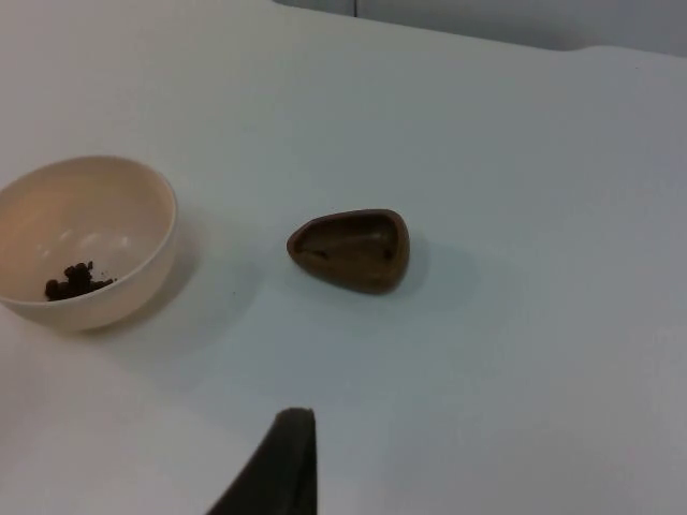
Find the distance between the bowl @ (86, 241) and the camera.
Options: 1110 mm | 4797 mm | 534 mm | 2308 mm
534 mm
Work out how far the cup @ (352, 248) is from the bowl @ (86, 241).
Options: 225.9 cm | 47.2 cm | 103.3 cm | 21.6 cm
21.6 cm
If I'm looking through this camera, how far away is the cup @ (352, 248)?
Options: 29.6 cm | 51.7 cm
51.7 cm
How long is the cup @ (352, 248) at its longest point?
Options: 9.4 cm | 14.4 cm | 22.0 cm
9.4 cm
